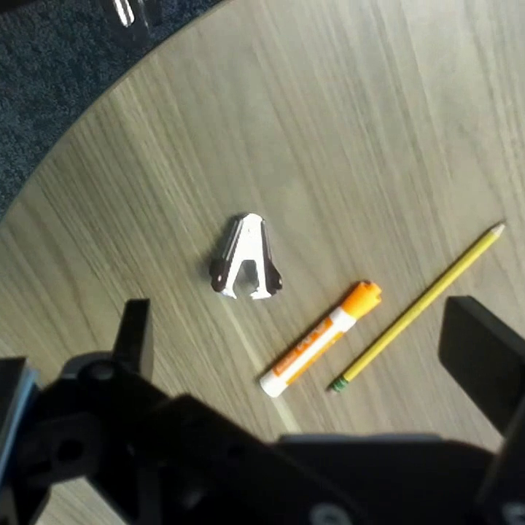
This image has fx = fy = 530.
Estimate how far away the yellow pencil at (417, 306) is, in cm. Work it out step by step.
True size ~ 18.2 cm
Edges: (332, 390), (503, 223)
Apparent size = sqrt((503 - 332)**2 + (390 - 223)**2) = 239 px
Distance from the camera = focal length * true size / apparent size = 530 * 18.2 / 239 = 40.4 cm
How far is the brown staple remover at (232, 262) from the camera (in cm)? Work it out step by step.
True size ~ 4.4 cm
Edges: (210, 269), (270, 251)
Apparent size = sqrt((270 - 210)**2 + (269 - 251)**2) = 63 px
Distance from the camera = focal length * true size / apparent size = 530 * 4.4 / 63 = 37.0 cm
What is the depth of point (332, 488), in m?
0.07
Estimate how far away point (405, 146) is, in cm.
34.8
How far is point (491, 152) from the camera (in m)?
0.35
